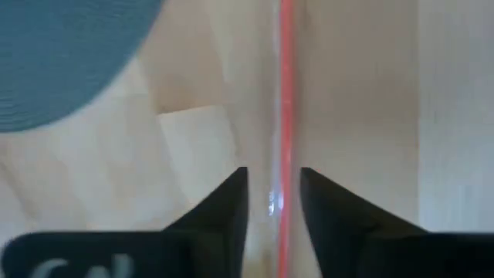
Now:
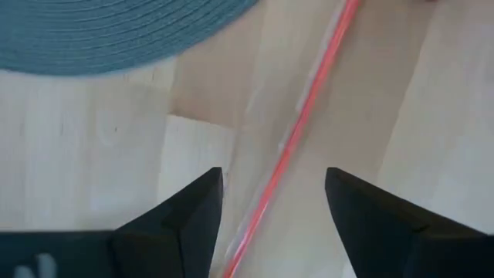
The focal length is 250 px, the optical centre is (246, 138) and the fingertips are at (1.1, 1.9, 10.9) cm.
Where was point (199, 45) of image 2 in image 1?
[151, 33]
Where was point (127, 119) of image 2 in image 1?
[126, 134]
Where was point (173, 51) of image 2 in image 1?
[131, 51]
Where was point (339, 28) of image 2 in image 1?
out of view
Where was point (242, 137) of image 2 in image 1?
[234, 107]
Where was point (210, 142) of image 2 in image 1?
[206, 126]
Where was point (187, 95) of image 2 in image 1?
[165, 88]
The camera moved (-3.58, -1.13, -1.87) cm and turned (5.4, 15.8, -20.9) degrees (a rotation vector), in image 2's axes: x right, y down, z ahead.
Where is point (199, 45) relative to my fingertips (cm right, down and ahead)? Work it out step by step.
In image 1: (151, 33)
Lens distortion: small
With the camera's turn undone = (151, 33) rotated by (-5.4, -15.8, 20.9) degrees = (116, 6)
Shift in x = 116 − 199 = -83 px
Pixels from centre = 116 − 246 = -130 px
Depth = (focal length × move right − pixels from centre × move ahead) ÷ shift = (250 × (-3.58) − (-130) × (-1.87)) ÷ (-83) = (-895 − 243.1) ÷ (-83) = -1138.1 ÷ (-83) = 13.7 cm
Right of the camera = (x − centre x) × depth ÷ focal length = (199 − 246) × 13.7 ÷ 250 = -2.6 cm
Down from the camera = (y − centre y) × depth ÷ focal length = (45 − 138) × 13.7 ÷ 250 = -5.1 cm
Offset = (right, down, depth) − fingertips = (-2.6, -5.1, 13.7) − (1.1, 1.9, 10.9) = (-3.7, -7.0, 2.8) cm
Between the fingers? no
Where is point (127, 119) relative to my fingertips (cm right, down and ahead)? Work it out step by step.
In image 1: (126, 134)
Lens distortion: small
With the camera's turn undone = (126, 134) rotated by (-5.4, -15.8, 20.9) degrees = (36, 94)
Shift in x = 36 − 127 = -91 px
Pixels from centre = 36 − 246 = -210 px
Depth = (focal length × move right − pixels from centre × move ahead) ÷ shift = (250 × (-3.58) − (-210) × (-1.87)) ÷ (-91) = (-895 − 392.7) ÷ (-91) = -1287.7 ÷ (-91) = 14.2 cm
Right of the camera = (x − centre x) × depth ÷ focal length = (127 − 246) × 14.2 ÷ 250 = -6.8 cm
Down from the camera = (y − centre y) × depth ÷ focal length = (119 − 138) × 14.2 ÷ 250 = -1.1 cm
Offset = (right, down, depth) − fingertips = (-6.8, -1.1, 14.2) − (1.1, 1.9, 10.9) = (-7.9, -3.0, 3.3) cm
Between the fingers? no
